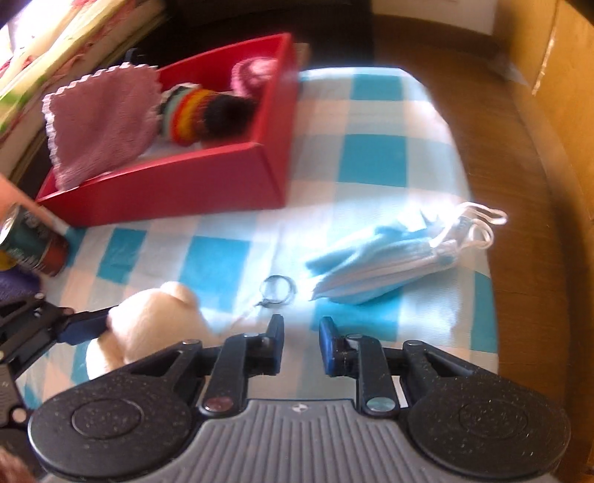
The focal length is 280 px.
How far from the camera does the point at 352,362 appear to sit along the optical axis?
91mm

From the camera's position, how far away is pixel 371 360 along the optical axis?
0.078m

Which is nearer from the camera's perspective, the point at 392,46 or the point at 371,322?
the point at 371,322

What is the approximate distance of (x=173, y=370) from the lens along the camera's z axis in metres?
0.070

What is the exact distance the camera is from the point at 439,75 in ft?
2.103

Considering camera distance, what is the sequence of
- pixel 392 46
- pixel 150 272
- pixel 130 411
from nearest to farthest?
pixel 130 411
pixel 150 272
pixel 392 46

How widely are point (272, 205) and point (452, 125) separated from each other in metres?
0.602

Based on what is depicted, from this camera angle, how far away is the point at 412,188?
19.4cm

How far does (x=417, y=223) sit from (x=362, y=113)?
150 millimetres

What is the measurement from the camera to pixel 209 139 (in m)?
0.196

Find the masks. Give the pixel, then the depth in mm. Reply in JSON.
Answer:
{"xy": [393, 260], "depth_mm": 134}

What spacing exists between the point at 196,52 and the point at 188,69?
0.568 metres

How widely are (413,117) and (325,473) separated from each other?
26.9cm

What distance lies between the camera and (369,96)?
244 mm

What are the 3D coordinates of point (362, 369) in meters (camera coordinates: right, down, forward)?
(0.018, 0.032, 0.074)

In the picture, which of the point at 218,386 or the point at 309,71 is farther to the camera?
the point at 309,71

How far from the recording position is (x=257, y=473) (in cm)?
3.7

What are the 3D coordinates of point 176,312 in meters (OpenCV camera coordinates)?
(-0.068, 0.030, 0.141)

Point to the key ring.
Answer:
(277, 290)
